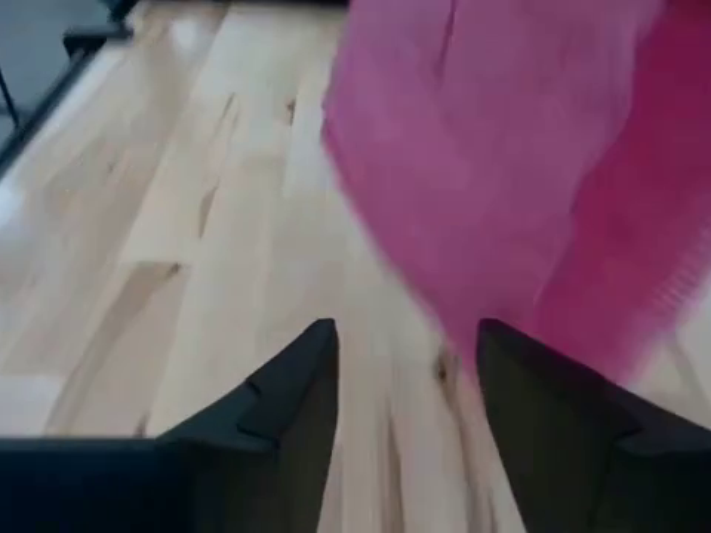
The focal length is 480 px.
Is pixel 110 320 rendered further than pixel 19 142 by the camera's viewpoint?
No

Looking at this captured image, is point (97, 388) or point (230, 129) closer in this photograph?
point (97, 388)

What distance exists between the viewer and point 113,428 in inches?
8.37

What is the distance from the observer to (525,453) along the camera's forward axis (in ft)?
0.267

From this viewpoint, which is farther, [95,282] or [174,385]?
[95,282]

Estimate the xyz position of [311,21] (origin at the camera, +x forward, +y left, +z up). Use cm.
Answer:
(50.3, 4.6, 26.1)

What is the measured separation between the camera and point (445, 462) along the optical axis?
0.685 ft

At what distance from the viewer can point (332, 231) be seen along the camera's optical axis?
30.0 centimetres

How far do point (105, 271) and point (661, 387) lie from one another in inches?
11.92

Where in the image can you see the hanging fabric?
(544, 176)

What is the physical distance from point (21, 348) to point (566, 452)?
258mm

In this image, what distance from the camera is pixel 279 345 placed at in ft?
0.802

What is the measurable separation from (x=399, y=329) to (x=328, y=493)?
89 mm

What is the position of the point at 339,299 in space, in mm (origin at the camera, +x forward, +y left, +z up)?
(266, 8, -18)

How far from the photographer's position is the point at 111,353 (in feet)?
0.778

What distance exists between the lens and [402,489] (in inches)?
7.89

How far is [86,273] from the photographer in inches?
10.59

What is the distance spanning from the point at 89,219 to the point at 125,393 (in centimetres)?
12.8
